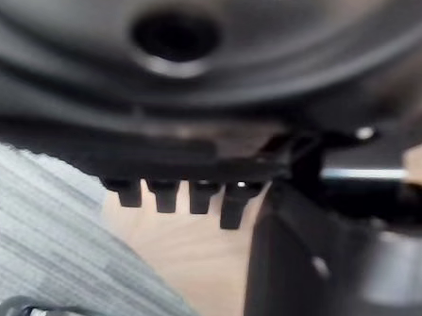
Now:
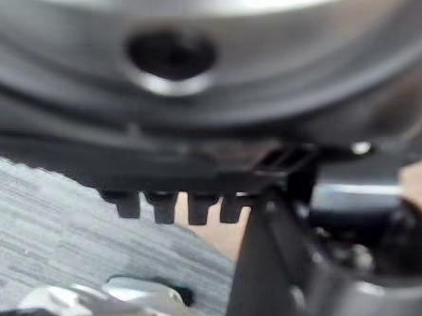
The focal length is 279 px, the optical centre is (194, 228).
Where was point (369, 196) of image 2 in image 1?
moved
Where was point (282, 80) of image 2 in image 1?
moved
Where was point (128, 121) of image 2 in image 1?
moved
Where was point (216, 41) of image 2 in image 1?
moved
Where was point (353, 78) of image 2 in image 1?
moved
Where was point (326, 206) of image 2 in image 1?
moved
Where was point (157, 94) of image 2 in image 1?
moved
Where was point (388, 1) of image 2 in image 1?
moved
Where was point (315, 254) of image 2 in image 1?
moved
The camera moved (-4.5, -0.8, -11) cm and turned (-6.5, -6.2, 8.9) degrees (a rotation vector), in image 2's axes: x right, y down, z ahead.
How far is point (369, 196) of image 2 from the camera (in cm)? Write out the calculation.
Match in image 1: it moved, so can't triangulate
Estimated depth ≈ 5.2 cm
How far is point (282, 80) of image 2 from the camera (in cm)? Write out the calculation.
Match in image 1: it moved, so can't triangulate
Estimated depth ≈ 4.2 cm
